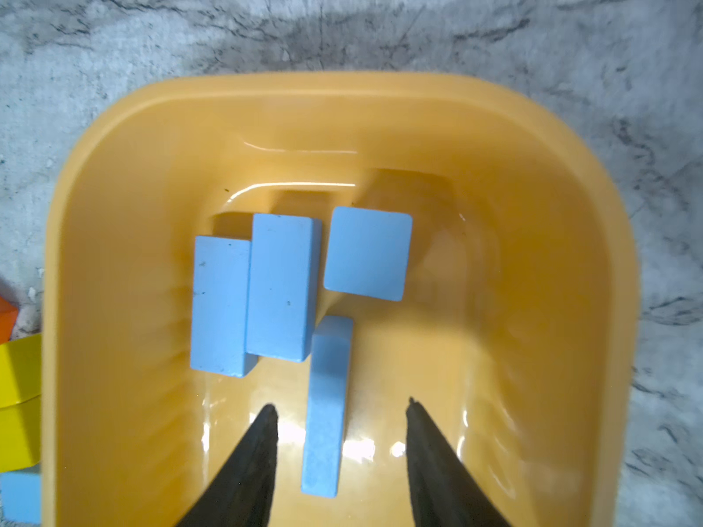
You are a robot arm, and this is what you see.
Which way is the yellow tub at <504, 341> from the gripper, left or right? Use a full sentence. Aligning the TCP with the yellow tub at <504, 341> requires a shift to the right.
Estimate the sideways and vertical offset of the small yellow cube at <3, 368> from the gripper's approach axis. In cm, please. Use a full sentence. To center the small yellow cube at <3, 368> on the tool axis, the gripper moves 17.5 centimetres left and 2.8 centimetres down.
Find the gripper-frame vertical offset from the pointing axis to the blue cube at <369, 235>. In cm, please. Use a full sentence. The up/down offset of the blue cube at <369, 235> from the tool axis, in the gripper frame, is 4.6 centimetres up.
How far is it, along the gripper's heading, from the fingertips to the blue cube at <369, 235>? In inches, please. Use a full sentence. Along the tool axis, the blue cube at <369, 235> sits beyond the tool tip by 1.5 inches.
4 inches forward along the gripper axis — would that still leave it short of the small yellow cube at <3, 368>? no
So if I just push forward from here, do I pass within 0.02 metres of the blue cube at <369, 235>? no
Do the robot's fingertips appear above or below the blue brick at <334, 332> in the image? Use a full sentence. The robot's fingertips appear below the blue brick at <334, 332> in the image.
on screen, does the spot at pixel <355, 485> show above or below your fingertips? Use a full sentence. The spot at pixel <355, 485> appears below the fingertips in the photo.
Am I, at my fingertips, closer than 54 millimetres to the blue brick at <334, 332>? yes
